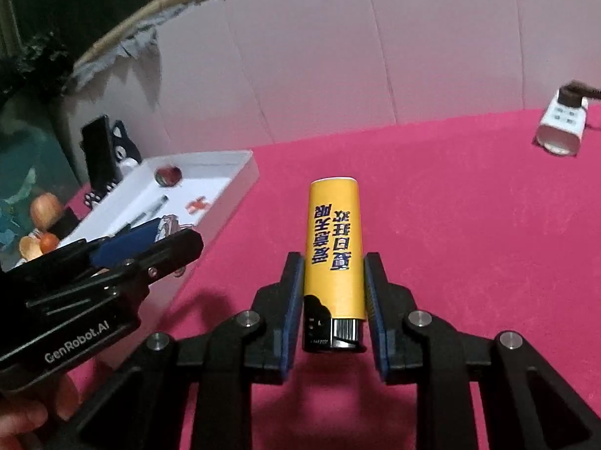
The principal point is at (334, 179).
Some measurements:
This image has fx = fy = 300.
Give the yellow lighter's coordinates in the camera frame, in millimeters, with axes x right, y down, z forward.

[1, 45, 96]

